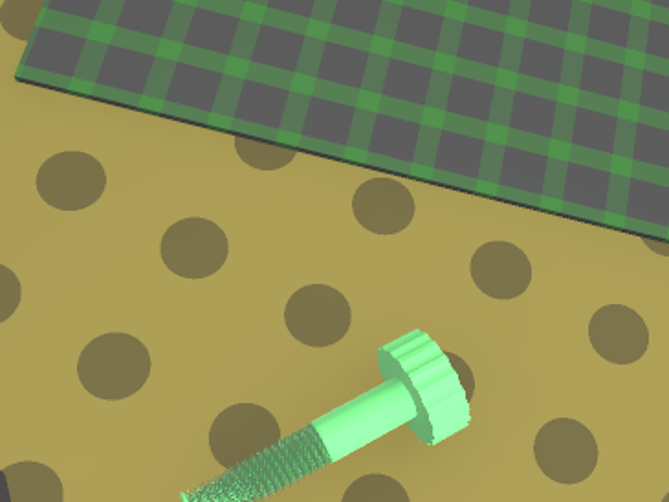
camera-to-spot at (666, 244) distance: 18 centimeters
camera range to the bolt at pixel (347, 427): 15 centimeters
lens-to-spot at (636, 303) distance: 18 centimeters
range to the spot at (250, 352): 17 centimeters
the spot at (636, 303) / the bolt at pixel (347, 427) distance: 7 centimeters
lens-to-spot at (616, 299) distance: 18 centimeters
